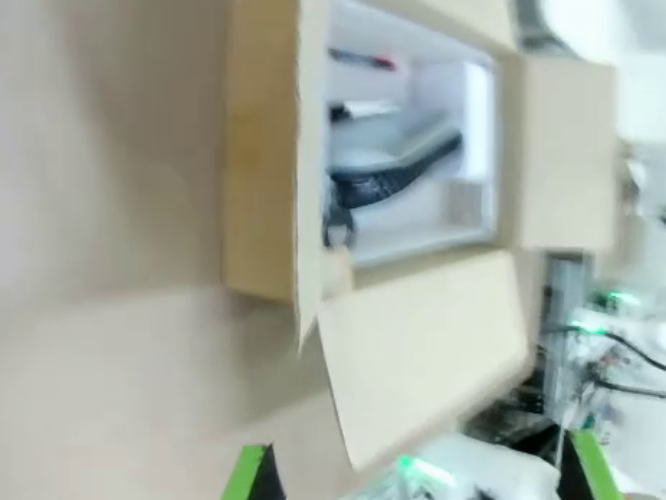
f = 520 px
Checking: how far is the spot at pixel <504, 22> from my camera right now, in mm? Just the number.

558

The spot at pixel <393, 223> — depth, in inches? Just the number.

23.0

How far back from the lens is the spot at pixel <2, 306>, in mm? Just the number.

282

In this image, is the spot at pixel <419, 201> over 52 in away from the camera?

no

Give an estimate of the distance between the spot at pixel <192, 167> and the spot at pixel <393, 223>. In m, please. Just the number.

0.265

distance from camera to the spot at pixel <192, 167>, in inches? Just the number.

15.3

